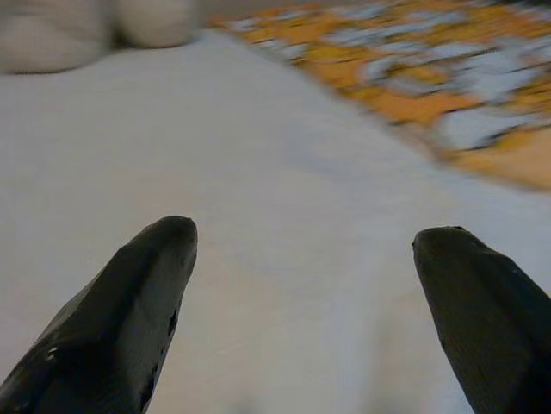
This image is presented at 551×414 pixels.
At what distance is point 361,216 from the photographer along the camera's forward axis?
36.9cm

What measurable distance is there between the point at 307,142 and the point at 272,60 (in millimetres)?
445

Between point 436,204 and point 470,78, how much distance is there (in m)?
0.38

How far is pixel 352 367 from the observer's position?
0.24 meters

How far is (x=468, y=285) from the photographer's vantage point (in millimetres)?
75

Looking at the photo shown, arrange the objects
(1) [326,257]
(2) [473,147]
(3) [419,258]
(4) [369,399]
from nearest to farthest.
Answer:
1. (3) [419,258]
2. (4) [369,399]
3. (1) [326,257]
4. (2) [473,147]

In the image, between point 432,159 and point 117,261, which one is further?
point 432,159

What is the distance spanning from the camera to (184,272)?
0.10m

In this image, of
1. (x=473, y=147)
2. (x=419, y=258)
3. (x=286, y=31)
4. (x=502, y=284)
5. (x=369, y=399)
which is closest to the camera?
(x=502, y=284)

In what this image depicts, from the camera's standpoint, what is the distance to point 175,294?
3.51 inches

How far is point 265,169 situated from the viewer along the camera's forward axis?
472 millimetres

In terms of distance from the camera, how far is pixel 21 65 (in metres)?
0.92

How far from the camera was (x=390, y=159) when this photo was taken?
0.45 metres

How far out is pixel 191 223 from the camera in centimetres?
10.6

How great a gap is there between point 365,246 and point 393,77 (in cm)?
45.9

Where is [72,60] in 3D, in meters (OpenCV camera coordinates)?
(-0.551, -0.389, 0.922)

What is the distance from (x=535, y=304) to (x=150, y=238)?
0.08 m

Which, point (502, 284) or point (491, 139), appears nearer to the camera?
point (502, 284)

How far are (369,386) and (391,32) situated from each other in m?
0.92

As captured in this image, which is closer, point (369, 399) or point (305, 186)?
point (369, 399)

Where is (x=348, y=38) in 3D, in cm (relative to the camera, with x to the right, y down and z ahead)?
(18.2, -44.2, 91.1)

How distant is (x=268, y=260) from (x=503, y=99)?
45.5 cm

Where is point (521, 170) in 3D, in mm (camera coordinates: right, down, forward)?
(264, -40, 377)
